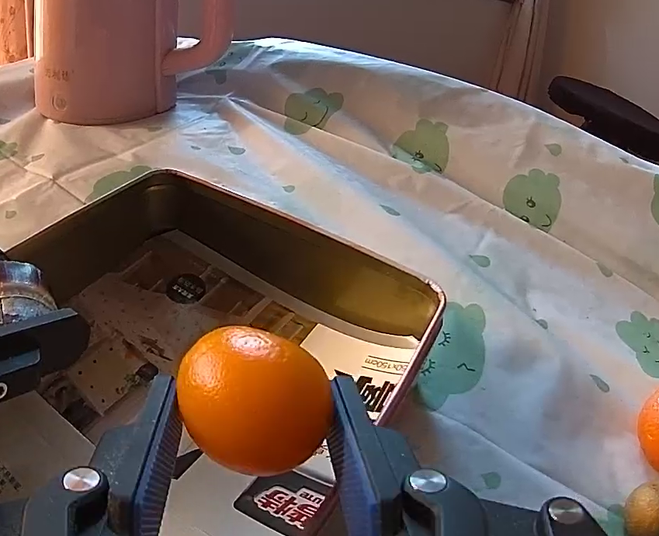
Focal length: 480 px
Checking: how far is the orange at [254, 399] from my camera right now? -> 9.5 cm
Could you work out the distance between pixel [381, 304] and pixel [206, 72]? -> 33.0 cm
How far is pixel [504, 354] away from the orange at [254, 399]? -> 15.9 cm
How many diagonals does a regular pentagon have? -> A regular pentagon has five diagonals.
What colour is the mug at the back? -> Pink
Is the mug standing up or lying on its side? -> Standing upright
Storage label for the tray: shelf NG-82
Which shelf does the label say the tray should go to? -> The tray should go to shelf NG-82.
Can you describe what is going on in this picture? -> A gripper is holding an orange above a metal tray with a printed inside. The tray sits on a pale cloth patterned with green cartoon shapes, and a mug stands behind it. More round fruit or similar items are partly visible at the right edge.
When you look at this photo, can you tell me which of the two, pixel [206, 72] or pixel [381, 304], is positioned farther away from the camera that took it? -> Pixel [206, 72]
